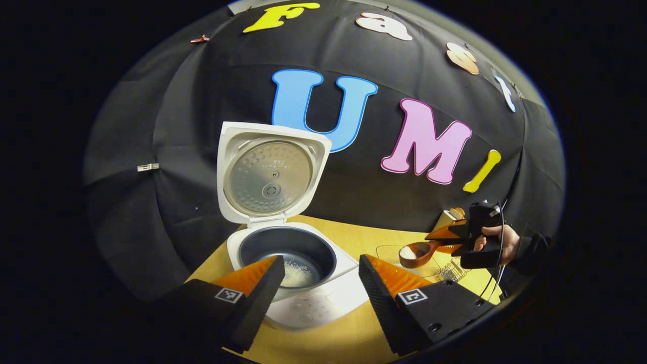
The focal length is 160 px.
Is the cooker near (298, 268) nearer to the point the photo was taken from than the point at (228, 132)? (yes/no)

No.

Give an estimate of the distance between the point at (441, 273) and the cooker near (298, 268).

506 millimeters.

Tell me how much more distant the point at (441, 273) is than the point at (264, 161).

102 millimeters.

Less than 260 millimeters between the lens and the point at (295, 122)? (yes/no)

No.

Would you say the point at (369, 221) lies more than 1500 millimeters from where the camera is? (yes/no)

No.

depth of the point at (395, 153) relative to the point at (353, 292), how much more

320 millimeters.

